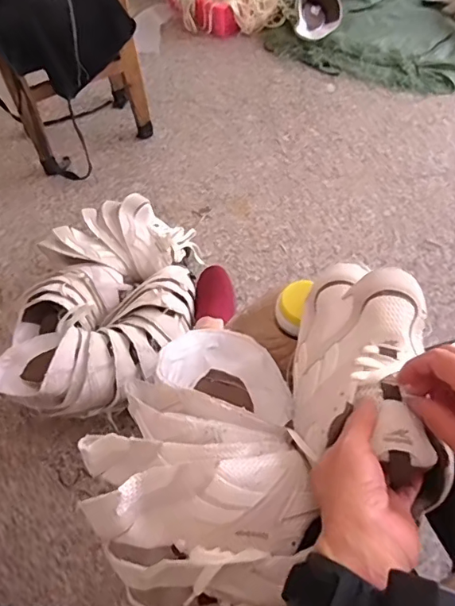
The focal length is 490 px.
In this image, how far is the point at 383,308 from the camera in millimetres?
454

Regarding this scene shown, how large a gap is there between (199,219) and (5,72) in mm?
532

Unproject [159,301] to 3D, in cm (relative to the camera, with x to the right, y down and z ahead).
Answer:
(-12.4, -0.3, 88.8)

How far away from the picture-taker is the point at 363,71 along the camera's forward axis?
1.432 m

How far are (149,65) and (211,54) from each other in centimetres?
20.2

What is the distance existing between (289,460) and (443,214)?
910 millimetres

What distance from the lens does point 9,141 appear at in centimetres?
132.8

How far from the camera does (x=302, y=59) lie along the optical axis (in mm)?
1474

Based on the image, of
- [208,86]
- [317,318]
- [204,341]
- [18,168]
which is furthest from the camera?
[208,86]

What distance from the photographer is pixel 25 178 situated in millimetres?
1240

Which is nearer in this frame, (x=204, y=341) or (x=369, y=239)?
(x=204, y=341)

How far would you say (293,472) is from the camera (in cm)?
41.2

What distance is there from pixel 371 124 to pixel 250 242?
523mm

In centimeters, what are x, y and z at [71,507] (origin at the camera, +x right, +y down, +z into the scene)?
(-26.1, 34.3, 82.7)

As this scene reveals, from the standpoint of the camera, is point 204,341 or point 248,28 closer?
point 204,341

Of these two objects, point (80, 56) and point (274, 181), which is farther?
point (274, 181)

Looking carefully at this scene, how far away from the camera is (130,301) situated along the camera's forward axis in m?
0.911

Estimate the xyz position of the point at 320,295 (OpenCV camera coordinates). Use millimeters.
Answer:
(98, -8, 527)

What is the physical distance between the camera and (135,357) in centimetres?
84.5

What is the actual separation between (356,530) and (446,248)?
0.912m

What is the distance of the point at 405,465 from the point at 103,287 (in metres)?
0.678

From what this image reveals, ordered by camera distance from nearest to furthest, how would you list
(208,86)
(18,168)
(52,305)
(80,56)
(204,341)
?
1. (204,341)
2. (52,305)
3. (80,56)
4. (18,168)
5. (208,86)

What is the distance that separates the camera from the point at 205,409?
0.439 metres
